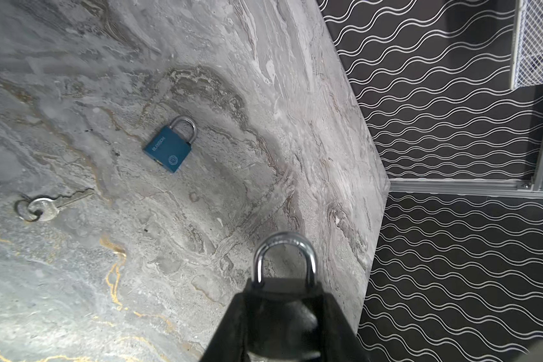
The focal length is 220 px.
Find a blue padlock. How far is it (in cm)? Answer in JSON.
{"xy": [167, 148], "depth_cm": 23.6}
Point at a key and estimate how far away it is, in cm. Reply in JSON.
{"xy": [45, 207], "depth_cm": 17.9}
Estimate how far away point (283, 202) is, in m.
0.395
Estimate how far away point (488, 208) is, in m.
0.673
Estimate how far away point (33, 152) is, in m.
0.175
